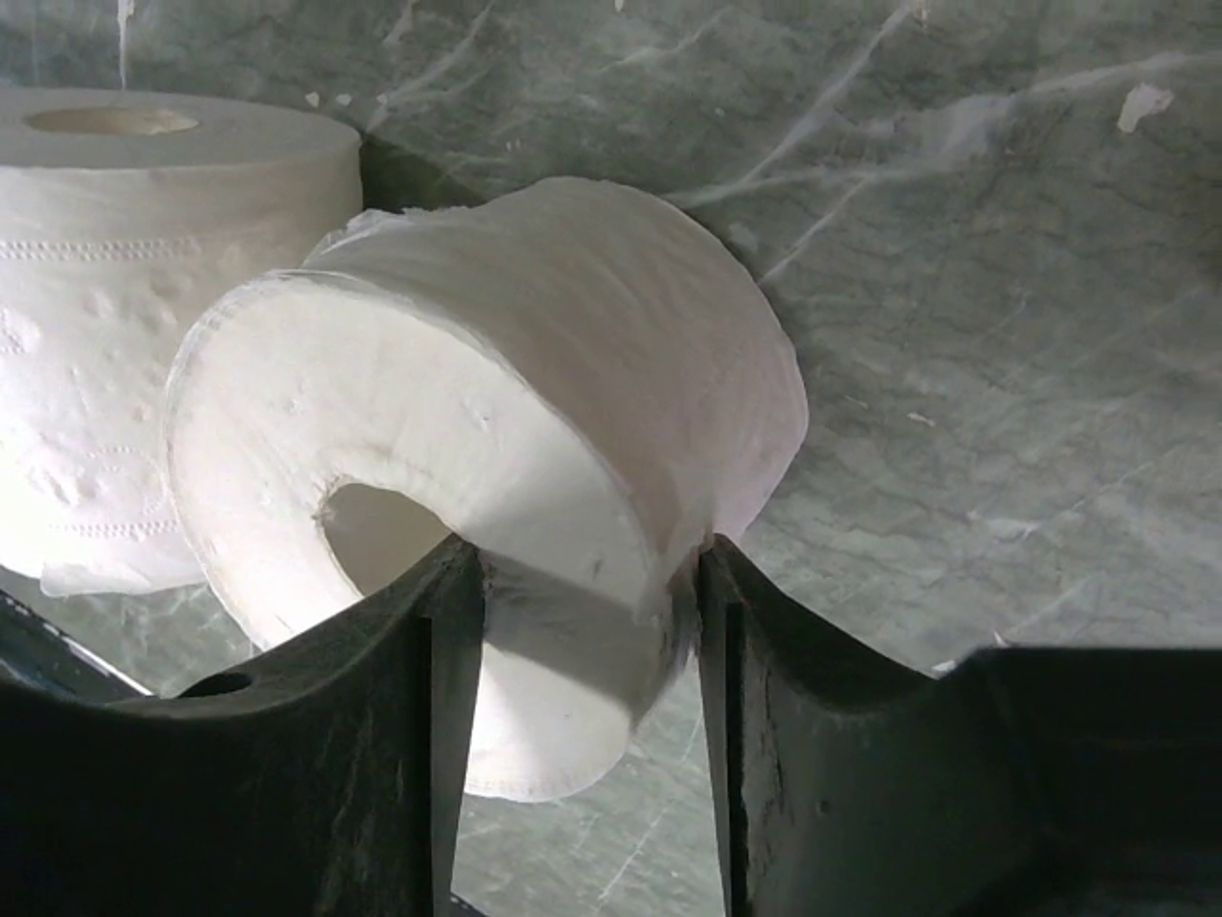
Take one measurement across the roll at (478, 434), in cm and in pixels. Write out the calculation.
Real size ~ 8.9 cm
Edges: (258, 281), (689, 581)
Apparent size = sqrt((689 - 258)**2 + (581 - 281)**2) = 525 px
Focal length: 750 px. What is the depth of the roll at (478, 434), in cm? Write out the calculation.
Depth = focal length * real size / apparent size = 750 * 8.9 / 525 = 12.7 cm
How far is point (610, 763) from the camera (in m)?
0.143
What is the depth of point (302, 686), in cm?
6.7
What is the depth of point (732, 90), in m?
0.177
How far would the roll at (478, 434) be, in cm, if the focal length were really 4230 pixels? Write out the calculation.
Depth = focal length * real size / apparent size = 4230 * 8.9 / 525 = 71.7 cm
